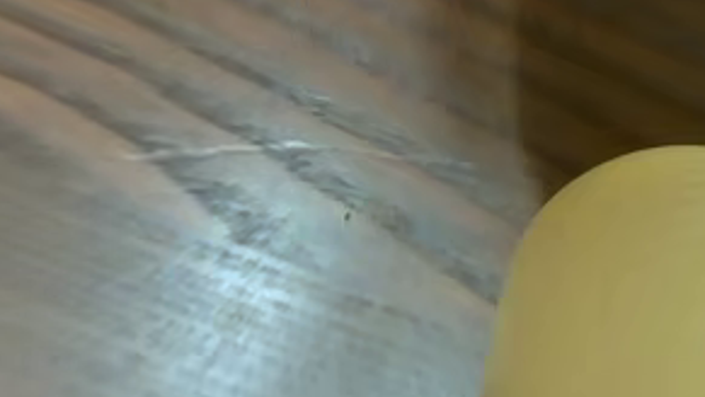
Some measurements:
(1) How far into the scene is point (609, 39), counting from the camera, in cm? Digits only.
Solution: 14.7
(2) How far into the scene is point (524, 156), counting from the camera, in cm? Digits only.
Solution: 15.7
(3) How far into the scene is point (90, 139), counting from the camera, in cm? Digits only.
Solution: 16.7
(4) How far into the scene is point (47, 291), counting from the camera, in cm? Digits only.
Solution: 17.8
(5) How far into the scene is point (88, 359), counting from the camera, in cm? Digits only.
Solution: 18.2
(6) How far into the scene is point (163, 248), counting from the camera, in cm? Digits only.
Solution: 17.2
